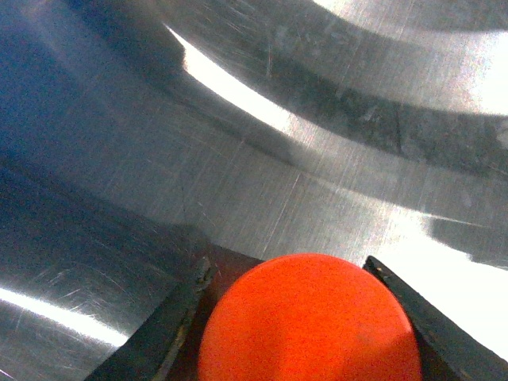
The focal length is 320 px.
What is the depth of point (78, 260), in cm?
12.4
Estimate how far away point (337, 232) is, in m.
0.140
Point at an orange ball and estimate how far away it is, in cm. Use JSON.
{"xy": [305, 317], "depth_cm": 6.6}
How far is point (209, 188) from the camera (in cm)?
13.8
